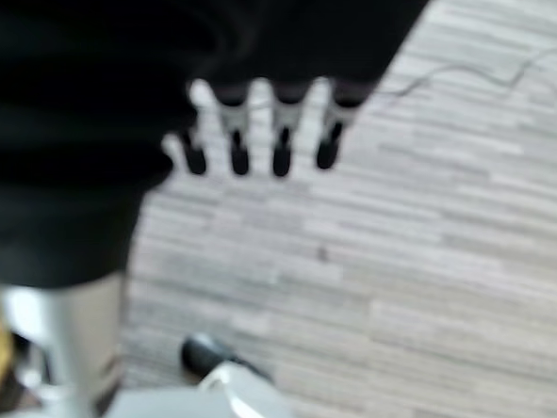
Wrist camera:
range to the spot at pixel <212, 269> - 26.5 inches
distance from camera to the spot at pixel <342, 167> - 33.2 inches
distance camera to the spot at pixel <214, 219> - 28.9 inches
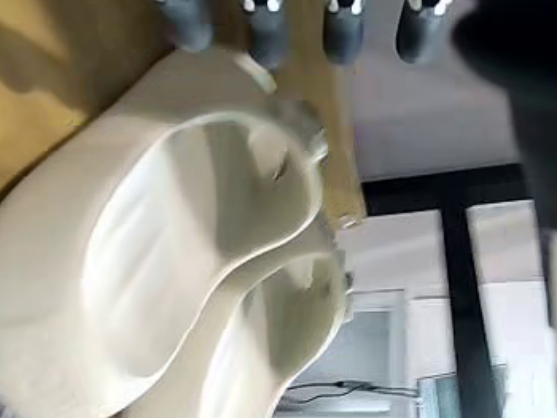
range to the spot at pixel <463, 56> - 2.8 inches
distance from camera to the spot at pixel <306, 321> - 13.2 inches
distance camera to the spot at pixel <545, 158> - 2.8 inches
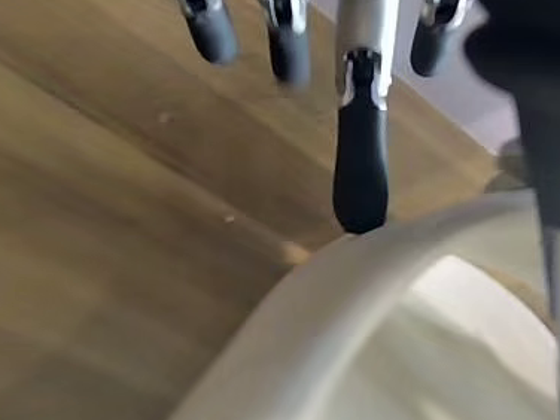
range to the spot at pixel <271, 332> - 5.0 inches
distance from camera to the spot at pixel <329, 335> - 4.3 inches
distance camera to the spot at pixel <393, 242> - 4.5 inches
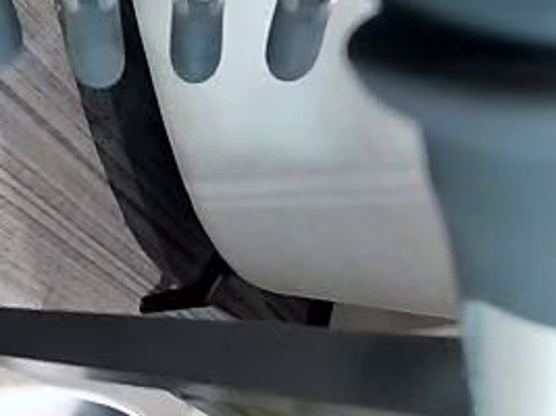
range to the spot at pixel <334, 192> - 26.4 inches
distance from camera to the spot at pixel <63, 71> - 30.7 inches
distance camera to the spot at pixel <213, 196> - 28.9 inches
